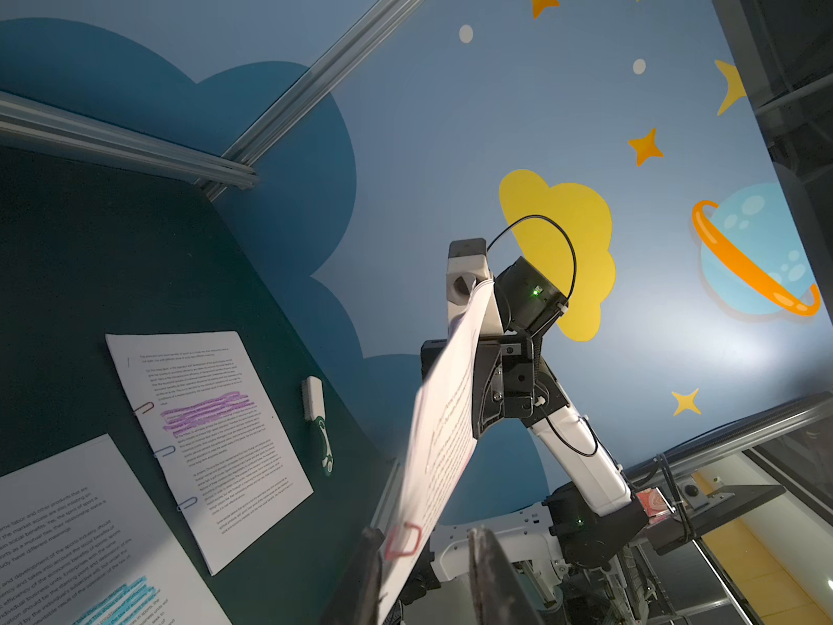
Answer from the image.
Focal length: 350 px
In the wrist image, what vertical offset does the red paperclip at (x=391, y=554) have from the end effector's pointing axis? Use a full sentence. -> In the gripper's own frame, the red paperclip at (x=391, y=554)'s up/down displacement from the approach line is 0.5 cm down.
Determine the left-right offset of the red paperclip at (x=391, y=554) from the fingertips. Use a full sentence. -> The lateral move that lines the hand up with the red paperclip at (x=391, y=554) is 1.0 cm left.
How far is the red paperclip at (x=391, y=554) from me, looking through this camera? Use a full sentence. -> The red paperclip at (x=391, y=554) has a depth from the camera of 9.7 cm.
